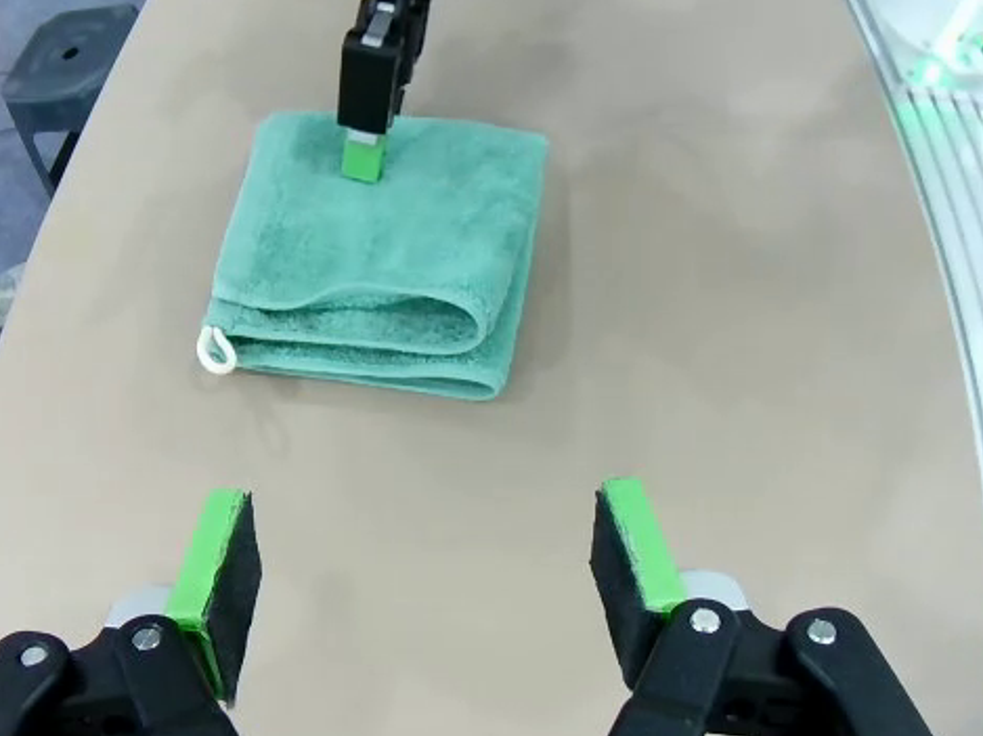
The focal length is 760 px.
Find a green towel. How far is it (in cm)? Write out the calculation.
Location: (388, 284)
Edges: (228, 228), (530, 268)
Size in pixels = sqrt((530 - 228)**2 + (268 - 228)**2) = 305 px
Actual size ~ 17.4 cm
Distance = focal length * actual size / size in pixels = 760 * 17.4 / 305 = 43.4 cm
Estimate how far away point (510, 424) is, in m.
0.386
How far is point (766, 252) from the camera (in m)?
0.422
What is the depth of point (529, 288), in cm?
42.6
